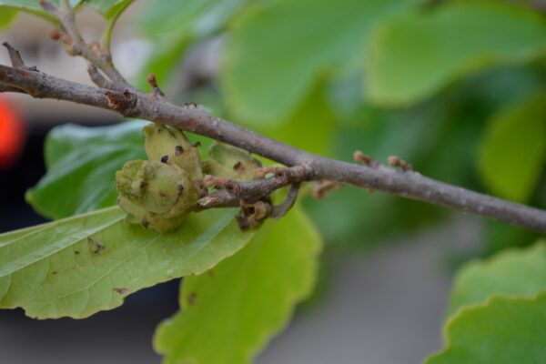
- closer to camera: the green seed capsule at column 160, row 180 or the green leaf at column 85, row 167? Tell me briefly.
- The green seed capsule is closest.
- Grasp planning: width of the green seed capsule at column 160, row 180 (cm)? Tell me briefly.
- Close to 1.8 cm.
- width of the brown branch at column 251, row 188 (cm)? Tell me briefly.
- I'd put it at 0.4 cm.
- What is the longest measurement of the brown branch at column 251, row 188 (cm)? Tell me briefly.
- 2.5 cm end to end.
